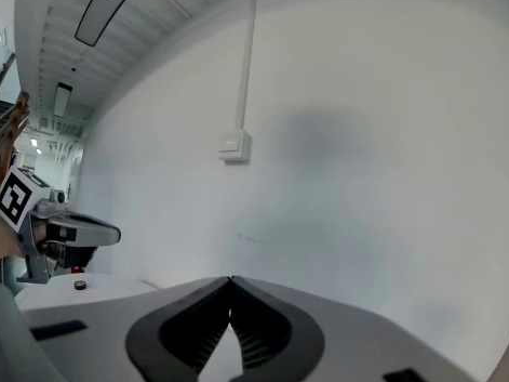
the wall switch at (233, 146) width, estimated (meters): 0.091
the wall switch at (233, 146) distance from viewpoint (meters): 0.458
